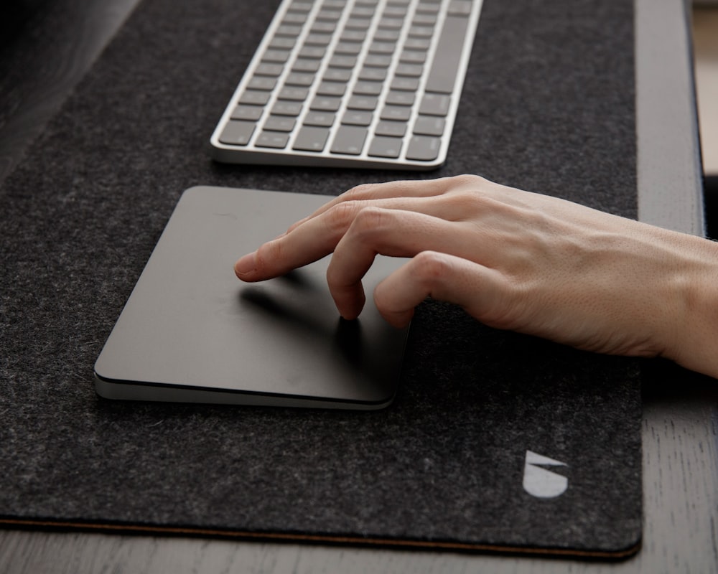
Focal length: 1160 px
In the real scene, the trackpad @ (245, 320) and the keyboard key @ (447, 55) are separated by 0.25 m, point to point.
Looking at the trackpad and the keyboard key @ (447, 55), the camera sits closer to the trackpad.
